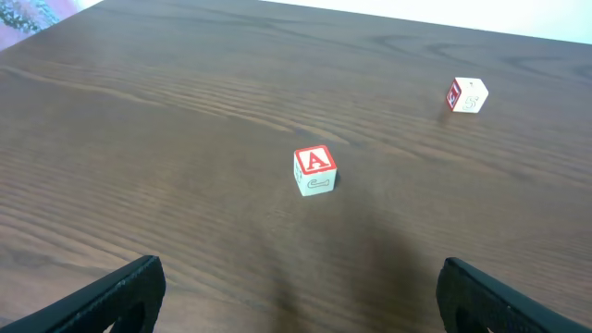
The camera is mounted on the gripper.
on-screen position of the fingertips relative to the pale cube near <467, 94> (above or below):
below
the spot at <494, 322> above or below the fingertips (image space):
below
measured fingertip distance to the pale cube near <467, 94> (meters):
0.33
